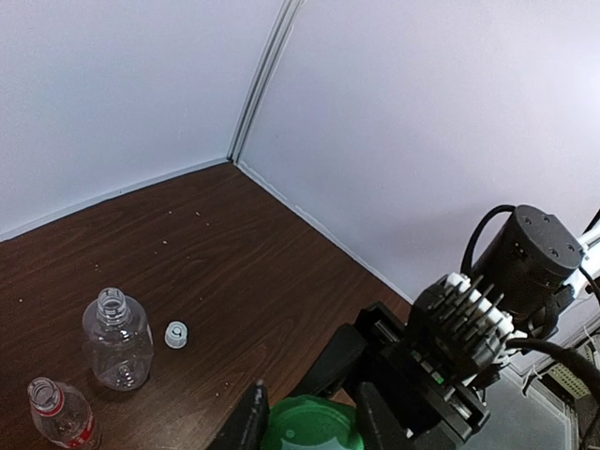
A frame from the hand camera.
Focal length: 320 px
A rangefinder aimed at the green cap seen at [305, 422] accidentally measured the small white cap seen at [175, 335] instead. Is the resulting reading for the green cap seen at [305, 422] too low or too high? too high
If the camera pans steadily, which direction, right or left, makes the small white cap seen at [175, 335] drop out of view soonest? right
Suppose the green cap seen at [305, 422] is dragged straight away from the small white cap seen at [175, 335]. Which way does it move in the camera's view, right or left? right
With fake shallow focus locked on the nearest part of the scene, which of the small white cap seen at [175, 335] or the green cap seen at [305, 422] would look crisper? the green cap
